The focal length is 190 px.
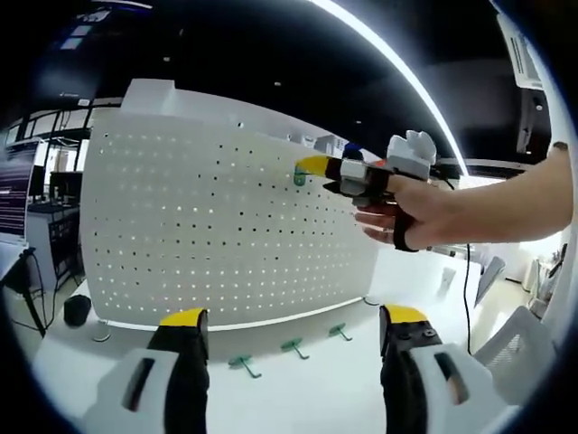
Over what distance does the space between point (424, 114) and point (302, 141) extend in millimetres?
2255

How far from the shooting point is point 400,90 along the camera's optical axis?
1.987 metres

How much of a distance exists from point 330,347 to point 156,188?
40.9 centimetres

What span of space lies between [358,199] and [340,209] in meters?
0.151

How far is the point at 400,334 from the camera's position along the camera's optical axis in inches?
2.68

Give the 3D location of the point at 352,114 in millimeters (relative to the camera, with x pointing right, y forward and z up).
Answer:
(1047, 2812, 1835)

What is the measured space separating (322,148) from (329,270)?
276.2 cm

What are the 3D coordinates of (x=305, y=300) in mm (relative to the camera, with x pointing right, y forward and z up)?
(32, 413, -183)

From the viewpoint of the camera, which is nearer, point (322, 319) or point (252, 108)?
point (322, 319)

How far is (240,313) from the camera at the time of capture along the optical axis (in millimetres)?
333

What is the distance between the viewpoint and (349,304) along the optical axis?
1.635 ft

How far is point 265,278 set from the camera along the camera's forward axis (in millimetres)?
349

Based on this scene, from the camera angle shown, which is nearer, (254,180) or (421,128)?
(254,180)

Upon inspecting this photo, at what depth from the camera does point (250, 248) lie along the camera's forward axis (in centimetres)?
32.6

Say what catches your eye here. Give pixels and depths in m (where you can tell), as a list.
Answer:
- pegboard (226, 235): 0.300 m
- loose hooks (293, 346): 0.299 m
- smooth white table (298, 398)

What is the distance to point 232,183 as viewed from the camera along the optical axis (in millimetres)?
293

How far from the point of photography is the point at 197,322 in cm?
8.3
